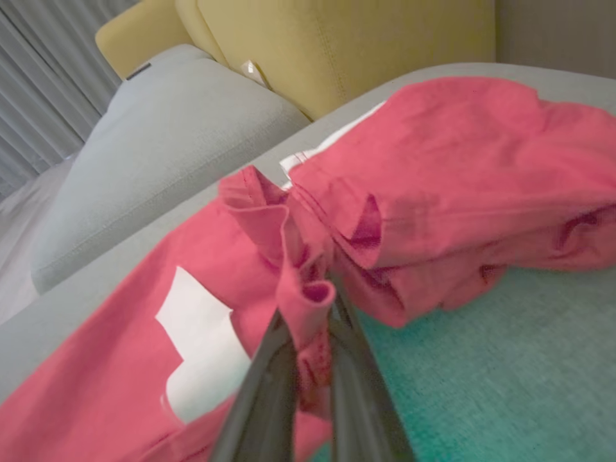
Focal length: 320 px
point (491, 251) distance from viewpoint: 5 in
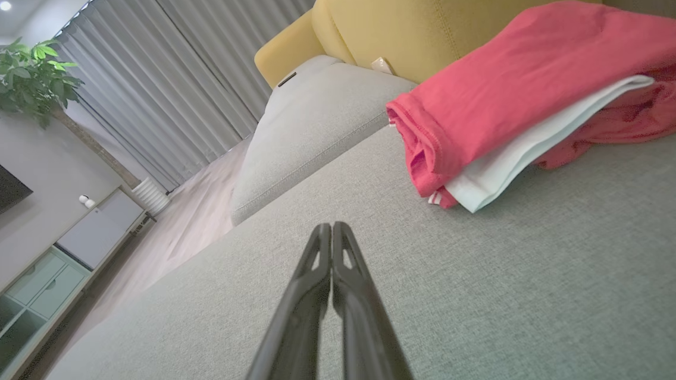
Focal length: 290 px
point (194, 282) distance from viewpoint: 15 in
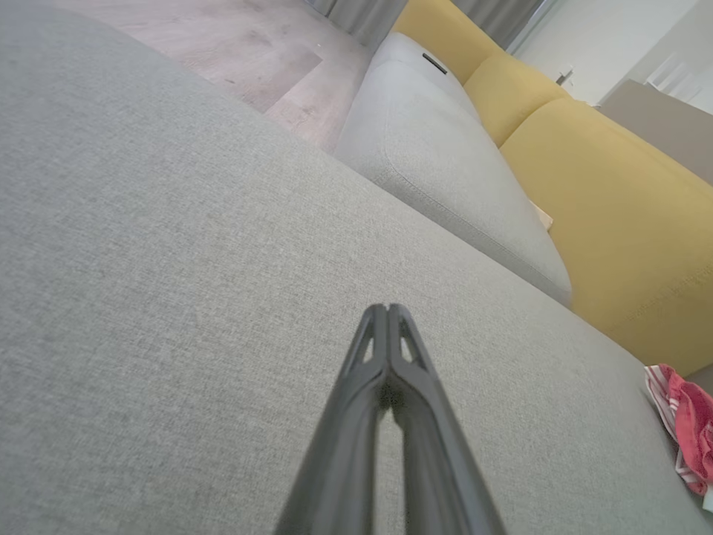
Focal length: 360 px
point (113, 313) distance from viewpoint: 6 in
